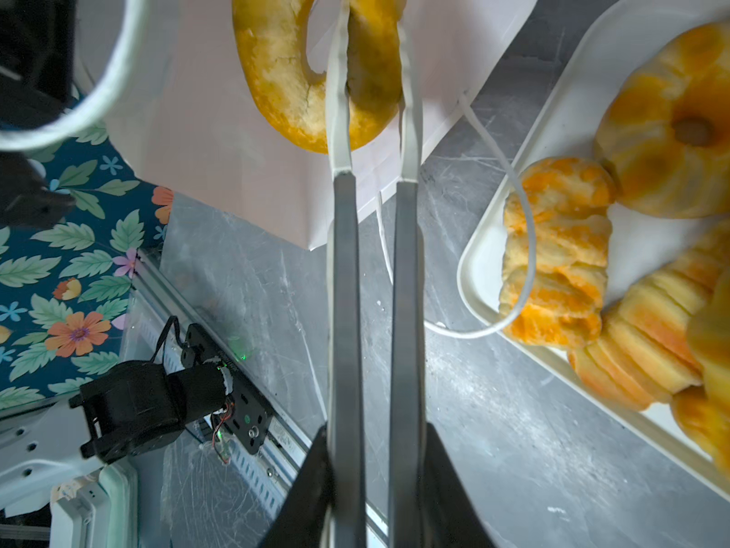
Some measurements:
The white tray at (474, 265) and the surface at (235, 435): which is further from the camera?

The surface at (235, 435)

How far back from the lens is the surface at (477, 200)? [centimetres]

24.7 cm

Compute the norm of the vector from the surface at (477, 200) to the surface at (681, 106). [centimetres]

12.2 cm

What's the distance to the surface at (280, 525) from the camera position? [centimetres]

6.1 cm

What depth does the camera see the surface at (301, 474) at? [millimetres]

77 mm

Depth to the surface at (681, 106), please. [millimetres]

151 mm

